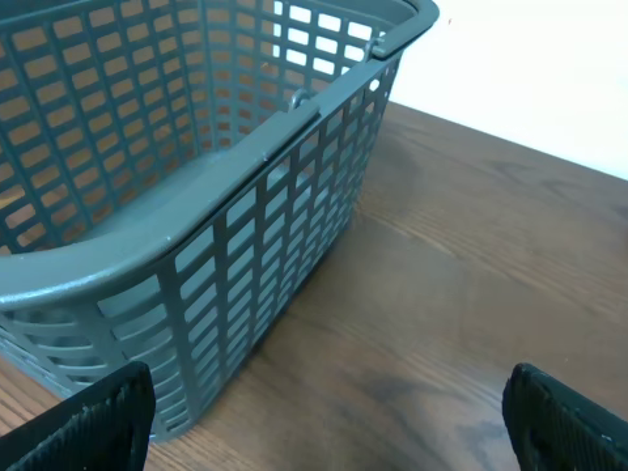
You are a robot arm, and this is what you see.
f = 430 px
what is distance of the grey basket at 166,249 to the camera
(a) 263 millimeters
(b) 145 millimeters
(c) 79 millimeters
(b)
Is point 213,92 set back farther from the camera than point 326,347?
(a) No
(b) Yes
(b)
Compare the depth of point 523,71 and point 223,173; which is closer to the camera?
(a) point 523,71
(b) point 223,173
(b)
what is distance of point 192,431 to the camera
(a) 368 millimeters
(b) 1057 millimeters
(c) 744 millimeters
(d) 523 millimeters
(a)
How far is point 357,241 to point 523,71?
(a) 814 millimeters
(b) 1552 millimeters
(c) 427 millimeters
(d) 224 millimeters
(c)
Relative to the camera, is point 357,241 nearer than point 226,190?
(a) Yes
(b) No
(b)
